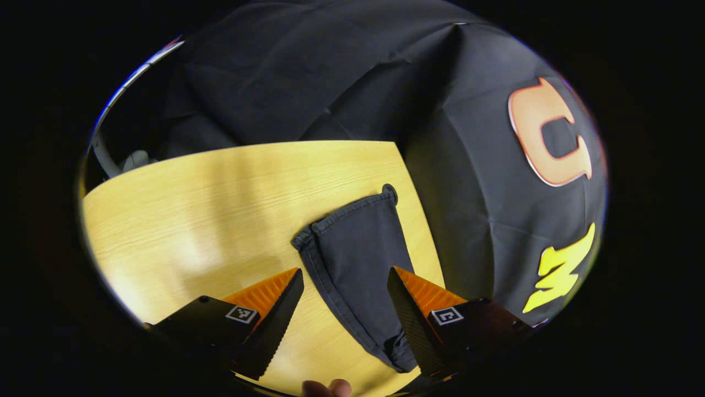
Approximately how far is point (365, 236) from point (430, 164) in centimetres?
27.0

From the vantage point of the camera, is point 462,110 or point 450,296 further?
point 462,110

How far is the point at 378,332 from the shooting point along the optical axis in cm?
24.8

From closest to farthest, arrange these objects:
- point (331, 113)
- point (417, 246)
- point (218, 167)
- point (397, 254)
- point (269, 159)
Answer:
1. point (218, 167)
2. point (269, 159)
3. point (397, 254)
4. point (417, 246)
5. point (331, 113)

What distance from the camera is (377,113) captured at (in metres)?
0.49

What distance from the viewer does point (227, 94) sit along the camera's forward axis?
14.90 inches

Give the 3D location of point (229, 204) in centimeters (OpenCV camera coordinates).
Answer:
(-14.5, 0.3, 17.5)

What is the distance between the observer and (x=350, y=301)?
23.3cm

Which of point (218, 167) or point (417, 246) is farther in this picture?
point (417, 246)

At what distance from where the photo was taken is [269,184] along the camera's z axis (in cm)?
21.5

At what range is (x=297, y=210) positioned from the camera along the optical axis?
23.5 centimetres

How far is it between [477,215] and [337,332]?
0.40 m

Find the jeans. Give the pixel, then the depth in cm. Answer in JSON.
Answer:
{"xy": [358, 248], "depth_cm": 27.3}

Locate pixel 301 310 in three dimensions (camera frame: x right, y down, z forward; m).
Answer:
(-0.068, 0.166, 0.191)

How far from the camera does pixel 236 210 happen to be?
0.587 ft

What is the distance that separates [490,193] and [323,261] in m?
0.38

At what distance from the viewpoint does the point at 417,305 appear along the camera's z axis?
0.08 meters

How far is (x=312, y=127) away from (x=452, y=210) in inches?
22.52
